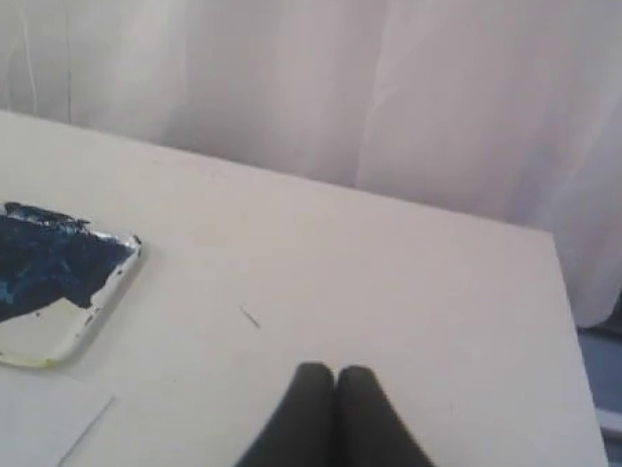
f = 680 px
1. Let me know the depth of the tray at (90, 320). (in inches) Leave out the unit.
25.3
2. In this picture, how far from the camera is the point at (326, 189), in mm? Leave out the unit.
876
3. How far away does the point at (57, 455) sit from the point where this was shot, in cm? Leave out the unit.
54.6
